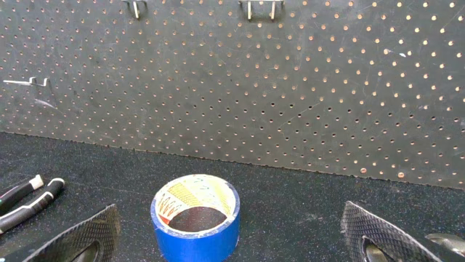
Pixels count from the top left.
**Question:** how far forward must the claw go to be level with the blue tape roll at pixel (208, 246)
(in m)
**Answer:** approx. 0.074 m

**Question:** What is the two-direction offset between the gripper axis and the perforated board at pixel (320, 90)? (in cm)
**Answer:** right by 11.5 cm / down by 2.6 cm

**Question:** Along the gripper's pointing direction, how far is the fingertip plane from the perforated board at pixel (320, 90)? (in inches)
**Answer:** approx. 9.3 in

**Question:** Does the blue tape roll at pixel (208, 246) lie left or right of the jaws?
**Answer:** left

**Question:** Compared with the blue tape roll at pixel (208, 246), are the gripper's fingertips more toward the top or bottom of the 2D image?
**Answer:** top

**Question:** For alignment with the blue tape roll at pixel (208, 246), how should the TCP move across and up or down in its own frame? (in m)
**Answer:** left by 0.023 m / down by 0.127 m

